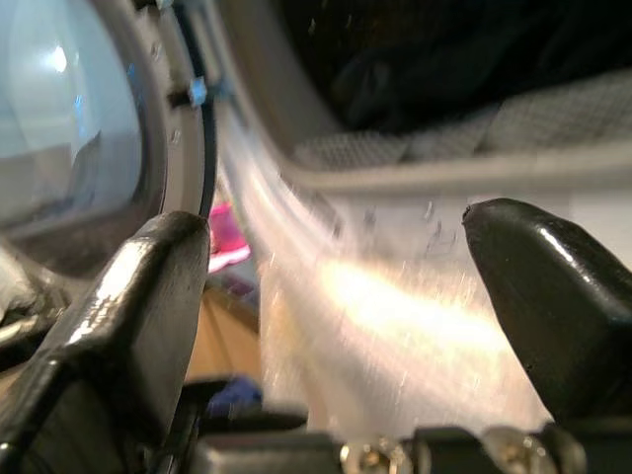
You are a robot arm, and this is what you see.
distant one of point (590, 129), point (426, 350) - point (426, 350)
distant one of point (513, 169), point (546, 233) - point (513, 169)
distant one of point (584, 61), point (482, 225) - point (584, 61)
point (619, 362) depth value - 0.058 meters
